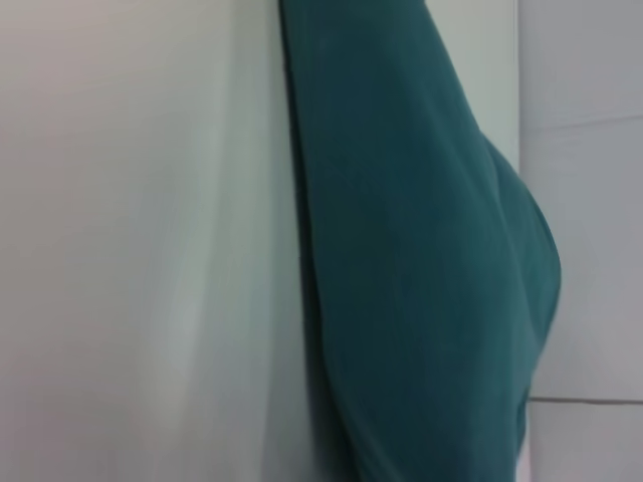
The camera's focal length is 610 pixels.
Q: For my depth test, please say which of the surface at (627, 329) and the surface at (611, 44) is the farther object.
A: The surface at (611, 44), I'd say.
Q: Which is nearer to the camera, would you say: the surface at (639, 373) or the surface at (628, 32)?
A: It looks like the surface at (639, 373) is nearer.
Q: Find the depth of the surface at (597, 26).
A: Its depth is about 87.6 centimeters.
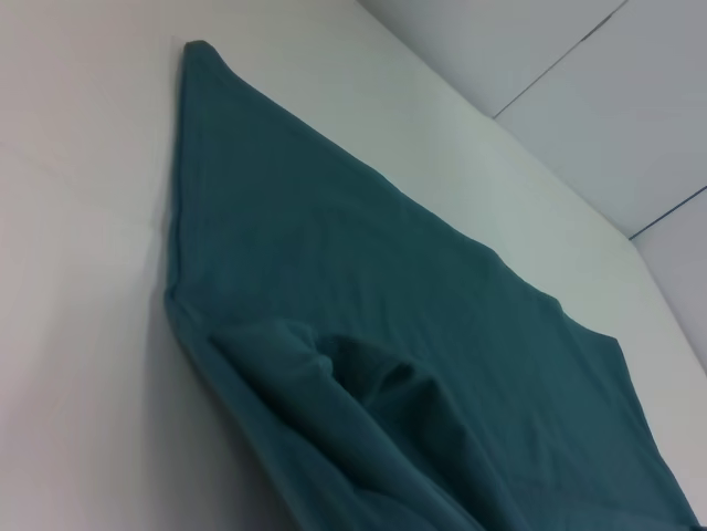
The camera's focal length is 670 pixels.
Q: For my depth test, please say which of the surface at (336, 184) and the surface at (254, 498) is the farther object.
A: The surface at (336, 184), I'd say.
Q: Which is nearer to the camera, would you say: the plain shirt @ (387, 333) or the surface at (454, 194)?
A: It looks like the plain shirt @ (387, 333) is nearer.
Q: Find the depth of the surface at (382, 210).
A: Its depth is about 50.9 centimeters.
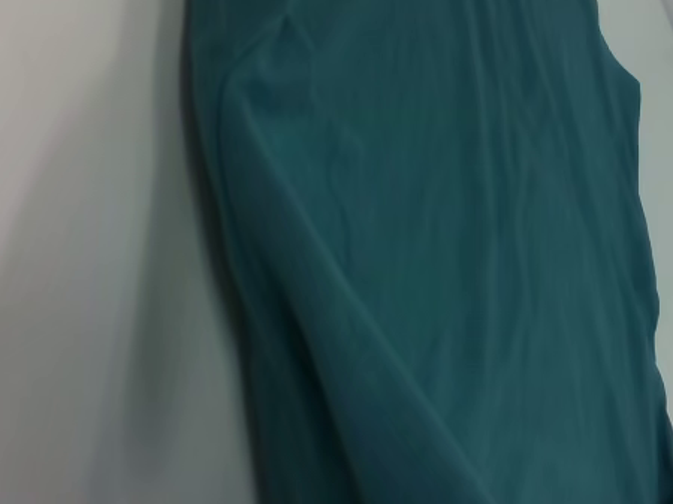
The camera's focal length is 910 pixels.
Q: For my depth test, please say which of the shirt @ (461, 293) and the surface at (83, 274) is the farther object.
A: The shirt @ (461, 293), I'd say.
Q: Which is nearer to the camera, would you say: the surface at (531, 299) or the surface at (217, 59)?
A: It looks like the surface at (217, 59) is nearer.
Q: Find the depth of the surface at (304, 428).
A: Its depth is about 24.4 centimeters.
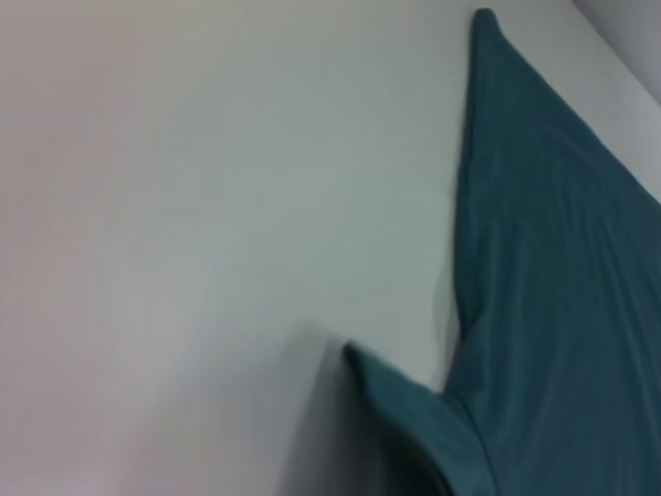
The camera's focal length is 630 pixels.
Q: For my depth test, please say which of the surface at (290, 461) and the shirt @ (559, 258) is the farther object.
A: The shirt @ (559, 258), I'd say.
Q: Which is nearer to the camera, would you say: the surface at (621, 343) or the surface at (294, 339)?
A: It looks like the surface at (294, 339) is nearer.
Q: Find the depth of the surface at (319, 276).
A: Its depth is about 30.2 centimeters.
